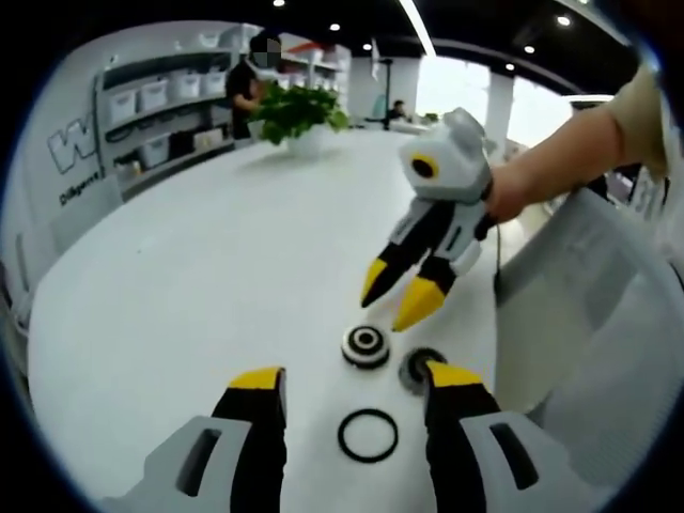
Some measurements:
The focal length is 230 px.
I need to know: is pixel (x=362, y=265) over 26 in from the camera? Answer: nope
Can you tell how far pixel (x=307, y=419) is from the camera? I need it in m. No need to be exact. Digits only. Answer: 0.15
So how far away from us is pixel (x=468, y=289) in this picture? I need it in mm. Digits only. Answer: 263
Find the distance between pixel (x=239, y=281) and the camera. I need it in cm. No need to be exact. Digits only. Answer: 26
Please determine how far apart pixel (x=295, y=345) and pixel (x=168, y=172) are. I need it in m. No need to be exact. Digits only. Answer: 2.58
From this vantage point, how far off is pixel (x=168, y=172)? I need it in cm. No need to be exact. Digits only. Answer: 167
